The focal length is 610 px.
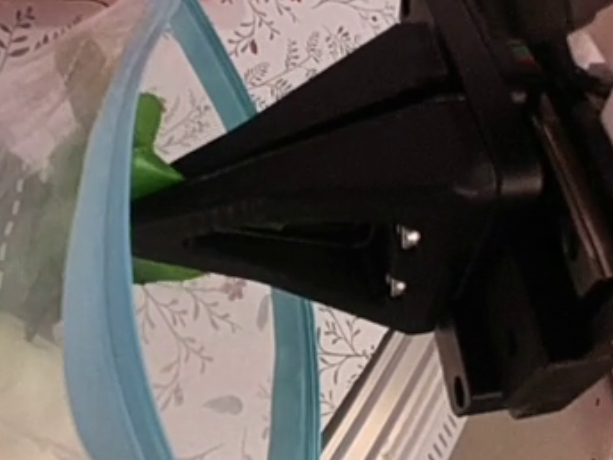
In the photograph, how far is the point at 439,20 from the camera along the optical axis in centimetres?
12.4

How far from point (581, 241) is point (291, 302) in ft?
0.35

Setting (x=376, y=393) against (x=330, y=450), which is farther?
(x=376, y=393)

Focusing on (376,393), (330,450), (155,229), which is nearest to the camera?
(155,229)

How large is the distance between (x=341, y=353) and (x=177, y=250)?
1.027 feet

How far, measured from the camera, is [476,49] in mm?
119

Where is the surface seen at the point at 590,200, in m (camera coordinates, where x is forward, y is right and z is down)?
(0.104, 0.053, -0.006)

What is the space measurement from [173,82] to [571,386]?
317 millimetres

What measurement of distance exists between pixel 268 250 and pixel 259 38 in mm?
326

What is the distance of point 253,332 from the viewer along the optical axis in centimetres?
38.1

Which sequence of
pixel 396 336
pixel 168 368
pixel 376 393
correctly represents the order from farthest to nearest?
pixel 396 336 → pixel 376 393 → pixel 168 368

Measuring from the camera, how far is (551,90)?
0.386ft

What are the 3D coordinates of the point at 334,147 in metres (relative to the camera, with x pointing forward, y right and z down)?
(0.117, 0.005, -0.016)

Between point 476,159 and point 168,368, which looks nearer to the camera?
point 476,159

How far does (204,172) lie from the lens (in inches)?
4.97

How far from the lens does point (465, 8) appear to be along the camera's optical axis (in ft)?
0.41

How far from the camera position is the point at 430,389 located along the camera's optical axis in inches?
19.52

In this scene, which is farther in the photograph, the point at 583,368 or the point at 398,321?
the point at 398,321

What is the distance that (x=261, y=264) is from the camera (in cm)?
14.1

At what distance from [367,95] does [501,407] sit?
7.5 centimetres

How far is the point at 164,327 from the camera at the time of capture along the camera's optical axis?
337mm

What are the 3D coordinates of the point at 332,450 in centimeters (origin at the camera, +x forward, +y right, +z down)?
(41.0, 1.9, 15.5)

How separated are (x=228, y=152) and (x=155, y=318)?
0.750ft
